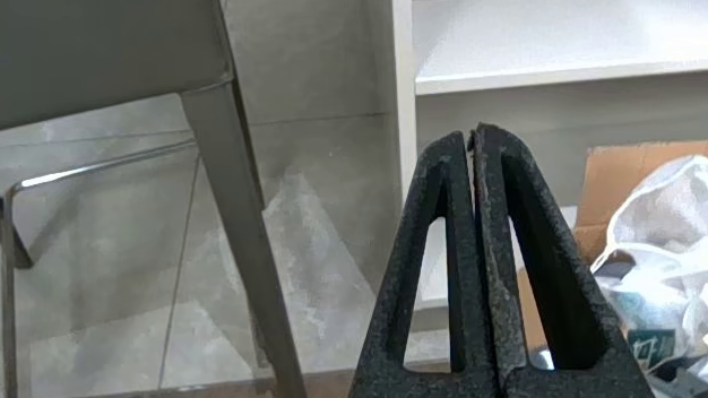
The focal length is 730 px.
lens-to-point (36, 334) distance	1116mm
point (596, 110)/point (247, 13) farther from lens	Point (247, 13)
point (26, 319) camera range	1141mm
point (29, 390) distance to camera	1045mm
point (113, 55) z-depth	586mm
